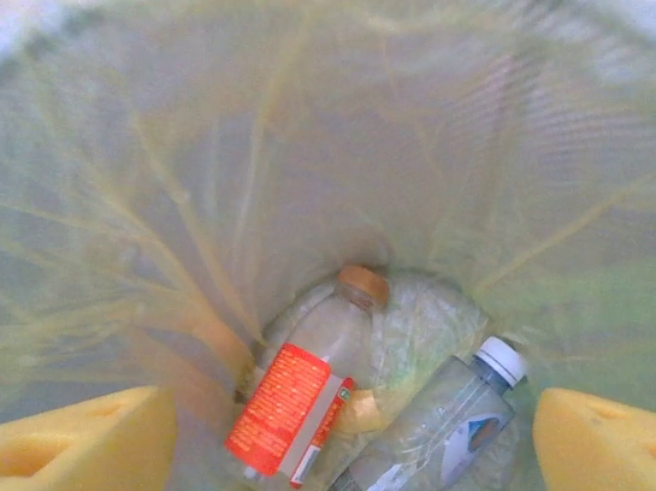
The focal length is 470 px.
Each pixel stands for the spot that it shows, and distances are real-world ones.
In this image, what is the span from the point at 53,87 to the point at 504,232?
177mm

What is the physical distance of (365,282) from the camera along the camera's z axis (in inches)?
13.45

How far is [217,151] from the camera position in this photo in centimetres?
18.6

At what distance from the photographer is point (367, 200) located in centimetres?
23.4

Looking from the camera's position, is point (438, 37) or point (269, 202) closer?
point (438, 37)

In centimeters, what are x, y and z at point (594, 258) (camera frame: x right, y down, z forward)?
(9.0, 0.4, 15.4)

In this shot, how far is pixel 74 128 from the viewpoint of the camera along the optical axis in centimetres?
15.0

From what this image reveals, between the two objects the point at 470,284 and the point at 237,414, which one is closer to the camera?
the point at 470,284

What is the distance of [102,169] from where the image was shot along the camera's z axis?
16.7 cm

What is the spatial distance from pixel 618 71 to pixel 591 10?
15 millimetres

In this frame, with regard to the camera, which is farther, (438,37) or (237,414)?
(237,414)

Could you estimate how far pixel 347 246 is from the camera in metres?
0.306

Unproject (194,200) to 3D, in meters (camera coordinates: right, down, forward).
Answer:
(-0.058, -0.020, 0.206)

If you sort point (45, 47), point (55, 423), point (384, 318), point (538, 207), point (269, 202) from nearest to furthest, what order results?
point (55, 423) → point (45, 47) → point (538, 207) → point (269, 202) → point (384, 318)

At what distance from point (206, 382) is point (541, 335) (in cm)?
19.9

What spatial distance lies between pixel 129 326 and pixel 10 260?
0.069m

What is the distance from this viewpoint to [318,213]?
248 mm

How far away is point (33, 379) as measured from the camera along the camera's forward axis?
0.185m

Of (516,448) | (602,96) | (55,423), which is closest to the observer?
(55,423)

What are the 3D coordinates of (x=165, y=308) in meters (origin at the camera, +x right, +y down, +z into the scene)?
(-0.080, 0.031, 0.237)

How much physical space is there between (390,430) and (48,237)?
0.238m

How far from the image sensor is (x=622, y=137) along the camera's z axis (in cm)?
11.2

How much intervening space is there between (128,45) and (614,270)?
163mm
